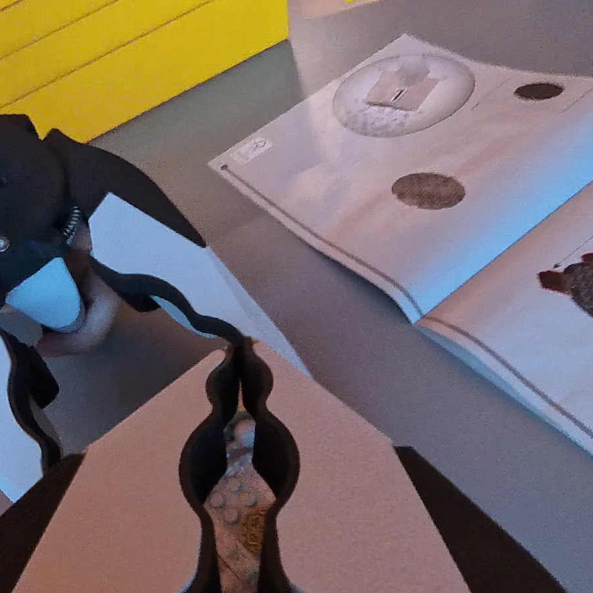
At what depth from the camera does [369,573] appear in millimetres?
69

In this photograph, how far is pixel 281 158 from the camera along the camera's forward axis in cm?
36.9

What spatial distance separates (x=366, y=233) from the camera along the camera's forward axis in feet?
1.00

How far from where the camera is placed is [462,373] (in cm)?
24.6

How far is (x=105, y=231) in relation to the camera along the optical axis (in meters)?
0.19

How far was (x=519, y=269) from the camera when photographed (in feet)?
0.90

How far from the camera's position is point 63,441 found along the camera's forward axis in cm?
25.0

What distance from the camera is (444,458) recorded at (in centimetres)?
21.9

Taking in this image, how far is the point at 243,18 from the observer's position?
1.419ft
